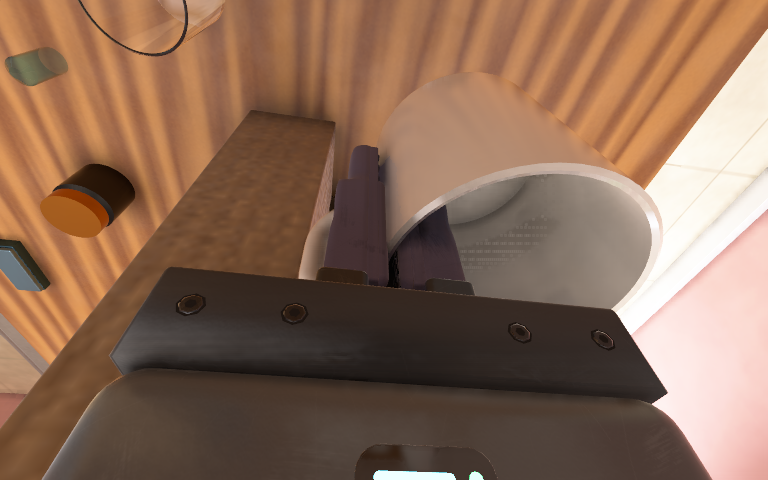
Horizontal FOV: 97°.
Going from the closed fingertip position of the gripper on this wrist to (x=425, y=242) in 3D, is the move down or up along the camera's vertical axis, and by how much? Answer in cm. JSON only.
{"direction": "down", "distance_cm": 2.9}

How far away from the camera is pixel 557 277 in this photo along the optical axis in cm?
14.6

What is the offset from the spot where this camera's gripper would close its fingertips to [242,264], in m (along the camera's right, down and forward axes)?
(-0.081, 0.042, 0.044)

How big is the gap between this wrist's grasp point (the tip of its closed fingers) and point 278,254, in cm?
9.1

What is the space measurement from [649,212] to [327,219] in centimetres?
12.3

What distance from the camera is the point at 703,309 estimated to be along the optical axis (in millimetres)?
1498

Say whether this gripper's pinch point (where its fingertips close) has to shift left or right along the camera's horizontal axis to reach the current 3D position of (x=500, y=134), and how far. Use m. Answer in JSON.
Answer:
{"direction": "right", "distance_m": 0.033}

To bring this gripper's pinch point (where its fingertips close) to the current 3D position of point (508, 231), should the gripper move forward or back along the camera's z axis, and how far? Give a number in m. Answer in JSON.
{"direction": "forward", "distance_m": 0.029}

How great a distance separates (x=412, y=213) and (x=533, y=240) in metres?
0.098

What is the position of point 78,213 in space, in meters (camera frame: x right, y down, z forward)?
(-0.325, -0.028, 0.362)

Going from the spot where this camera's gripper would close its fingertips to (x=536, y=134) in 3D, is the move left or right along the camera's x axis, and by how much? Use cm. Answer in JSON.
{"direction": "right", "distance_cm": 4.3}

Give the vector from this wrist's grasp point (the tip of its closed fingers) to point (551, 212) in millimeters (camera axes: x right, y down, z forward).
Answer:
(79, 15, 9)

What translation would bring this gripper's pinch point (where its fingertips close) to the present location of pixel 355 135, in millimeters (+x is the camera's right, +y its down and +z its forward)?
(-31, -88, 226)

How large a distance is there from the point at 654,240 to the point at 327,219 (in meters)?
0.126

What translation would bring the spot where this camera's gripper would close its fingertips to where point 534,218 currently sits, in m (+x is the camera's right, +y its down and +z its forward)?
(0.075, 0.017, 0.019)

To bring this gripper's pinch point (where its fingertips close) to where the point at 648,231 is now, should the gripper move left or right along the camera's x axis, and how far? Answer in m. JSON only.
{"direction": "right", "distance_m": 0.077}

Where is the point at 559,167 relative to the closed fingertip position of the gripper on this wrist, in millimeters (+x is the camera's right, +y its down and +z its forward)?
(42, 10, -69)

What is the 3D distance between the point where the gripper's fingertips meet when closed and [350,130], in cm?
24.3

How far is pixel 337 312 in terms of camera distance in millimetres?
63

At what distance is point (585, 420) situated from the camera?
0.178ft
